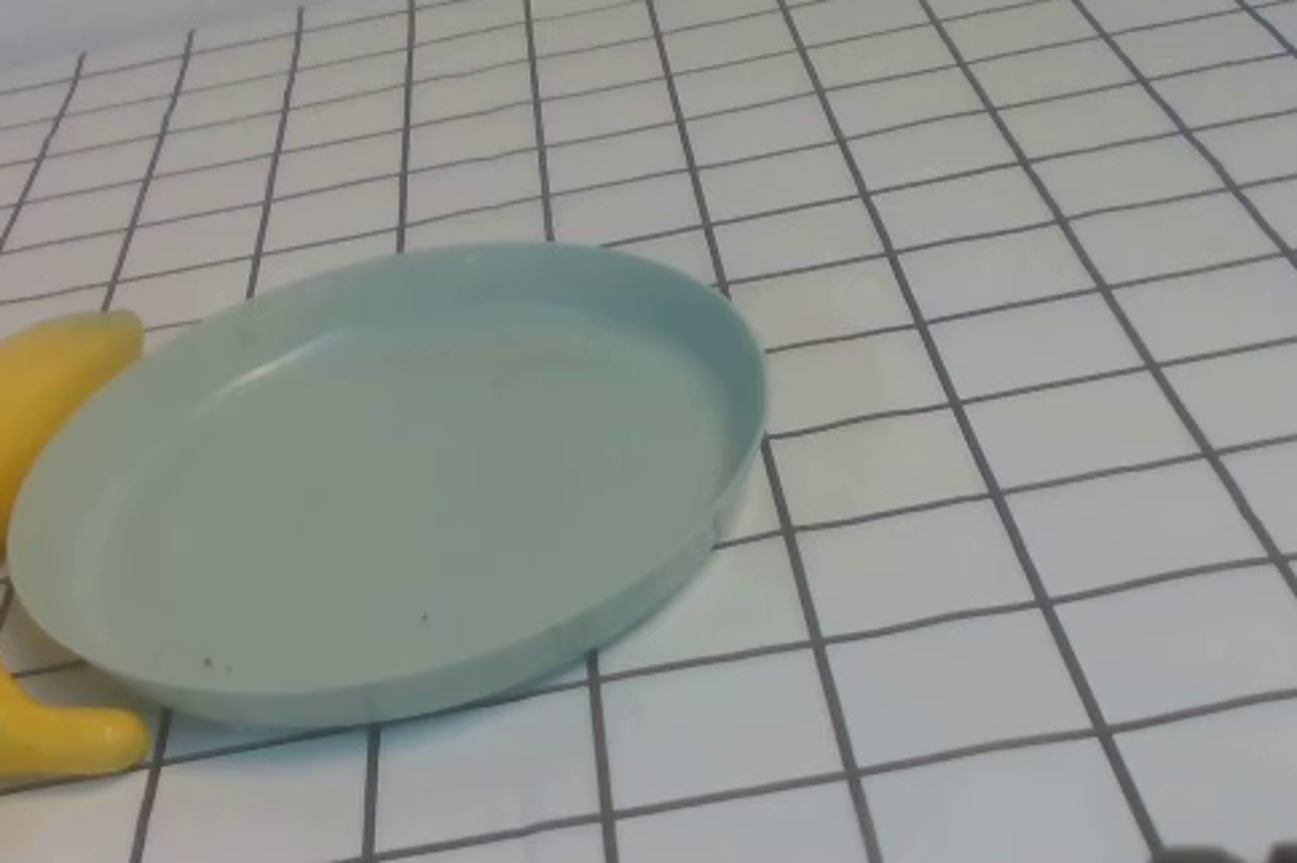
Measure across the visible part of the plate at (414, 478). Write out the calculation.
Actual span ~ 18.5 cm
Edge pixels: (13, 583), (762, 396)
Span in the image = sqrt((762 - 13)**2 + (583 - 396)**2) = 772 px
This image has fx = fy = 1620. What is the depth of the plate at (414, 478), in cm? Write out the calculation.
Depth = focal length * actual span / span in the image = 1620 * 18.5 / 772 = 38.8 cm
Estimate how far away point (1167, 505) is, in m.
0.370
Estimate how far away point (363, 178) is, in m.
0.583
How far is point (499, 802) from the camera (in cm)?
33.1
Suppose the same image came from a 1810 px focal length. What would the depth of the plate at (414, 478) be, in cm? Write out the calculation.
Depth = focal length * actual span / span in the image = 1810 * 18.5 / 772 = 43.4 cm
